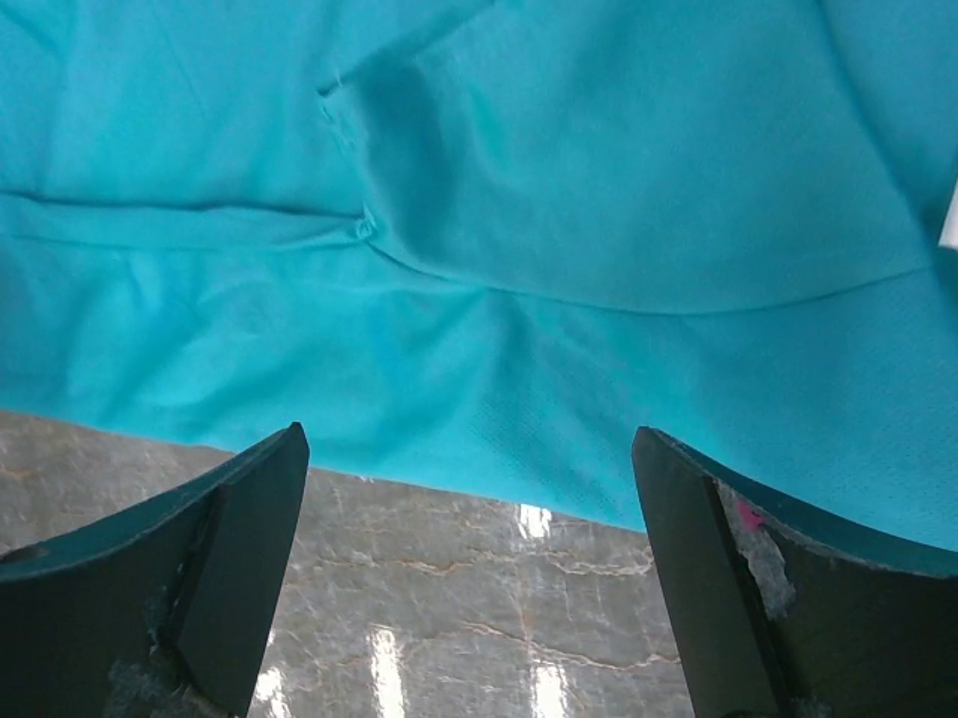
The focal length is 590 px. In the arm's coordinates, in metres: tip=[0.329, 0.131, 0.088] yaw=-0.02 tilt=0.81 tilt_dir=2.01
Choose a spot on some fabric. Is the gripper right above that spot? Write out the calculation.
Fabric: at (467, 238)
Spot straight below the gripper: (545, 395)
Offset right in the picture ~ -0.031 m
Offset up in the picture ~ 0.054 m
Picture right, in the arm's axes = (cos(yaw), sin(yaw)) = (cos(-0.02), sin(-0.02)) = (1.000, -0.020)
Picture up, in the arm's axes = (-sin(yaw), cos(yaw)) = (0.020, 1.000)
Move = offset right * picture right + offset up * picture up = -0.031 * (1.000, -0.020) + 0.054 * (0.020, 1.000) = (-0.030, 0.055) m
New position = tip + move = (0.329, 0.131) + (-0.030, 0.055) = (0.299, 0.186) m
Distance to move = sqrt((-0.030)**2 + 0.055**2) = 0.063 m
Lined up (within 0.02 m)? 0.063 >= 0.02, so no
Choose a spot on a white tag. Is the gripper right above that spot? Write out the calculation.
White tag: at (949, 232)
Spot straight below the gripper: (545, 395)
Offset right in the picture ~ 0.109 m
Offset up in the picture ~ 0.052 m
Picture right, in the arm's axes = (cos(yaw), sin(yaw)) = (cos(-0.02), sin(-0.02)) = (1.000, -0.020)
Picture up, in the arm's axes = (-sin(yaw), cos(yaw)) = (0.020, 1.000)
Move = offset right * picture right + offset up * picture up = 0.109 * (1.000, -0.020) + 0.052 * (0.020, 1.000) = (0.110, 0.050) m
New position = tip + move = (0.329, 0.131) + (0.110, 0.050) = (0.439, 0.181) m
Distance to move = sqrt(0.110**2 + 0.050**2) = 0.121 m
Lined up (within 0.02 m)? 0.121 >= 0.02, so no
